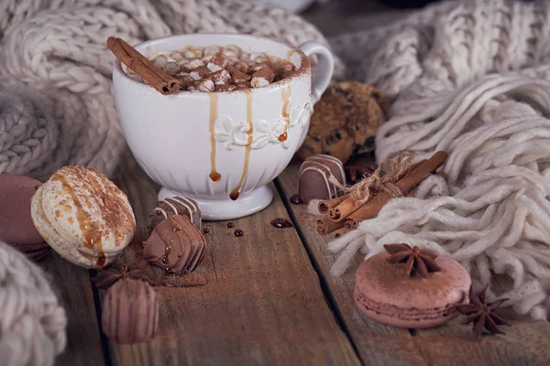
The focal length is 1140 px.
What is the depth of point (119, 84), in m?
0.55
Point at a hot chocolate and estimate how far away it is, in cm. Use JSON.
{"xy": [220, 69], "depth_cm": 57.4}
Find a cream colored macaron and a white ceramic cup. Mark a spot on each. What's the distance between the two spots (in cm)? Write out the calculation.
Cream colored macaron: at (83, 216), depth ~ 51.2 cm
White ceramic cup: at (221, 127), depth ~ 54.3 cm
Gap across the image ~ 7.3 cm
Depth gap = 54.3 - 51.2 = 3.1 cm
Distance = sqrt(gap across the image**2 + depth gap**2) = sqrt(7.3**2 + 3.1**2) = 7.9 cm
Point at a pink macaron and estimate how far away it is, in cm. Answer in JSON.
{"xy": [410, 292], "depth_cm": 48.3}
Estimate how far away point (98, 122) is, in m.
0.62
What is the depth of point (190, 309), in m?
0.51
